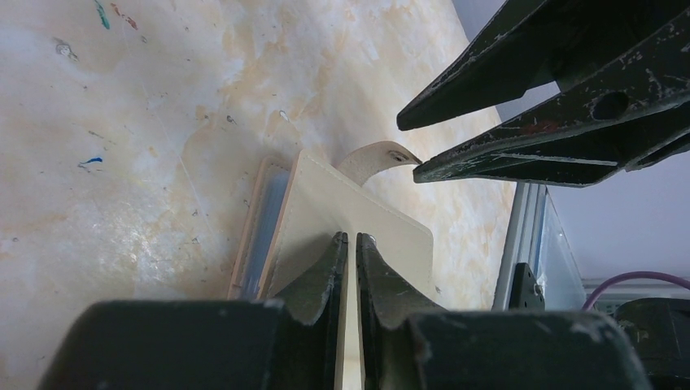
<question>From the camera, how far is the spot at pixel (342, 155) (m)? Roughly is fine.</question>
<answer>0.20m</answer>
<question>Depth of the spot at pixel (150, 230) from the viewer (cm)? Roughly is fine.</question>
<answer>12cm</answer>
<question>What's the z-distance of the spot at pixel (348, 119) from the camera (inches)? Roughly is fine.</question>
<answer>8in</answer>
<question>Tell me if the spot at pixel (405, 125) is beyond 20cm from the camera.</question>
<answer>no</answer>
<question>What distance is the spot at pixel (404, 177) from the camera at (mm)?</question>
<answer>244mm</answer>
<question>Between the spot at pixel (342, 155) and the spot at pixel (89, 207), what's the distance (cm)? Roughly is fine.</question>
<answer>12cm</answer>
